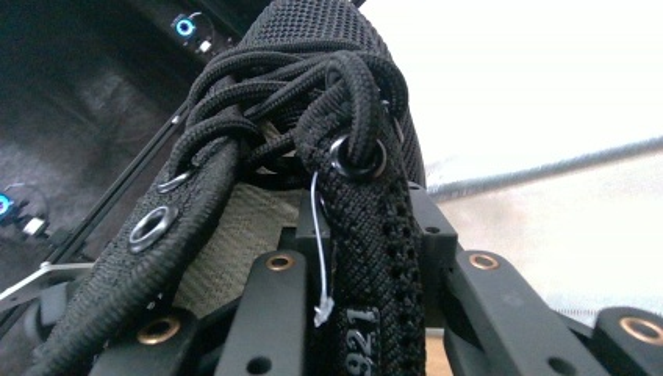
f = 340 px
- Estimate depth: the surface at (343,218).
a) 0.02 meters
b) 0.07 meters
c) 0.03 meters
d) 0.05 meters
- b) 0.07 meters
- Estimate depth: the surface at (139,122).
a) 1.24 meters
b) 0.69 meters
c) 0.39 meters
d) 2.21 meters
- a) 1.24 meters
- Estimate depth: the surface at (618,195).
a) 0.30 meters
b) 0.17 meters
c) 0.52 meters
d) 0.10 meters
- a) 0.30 meters
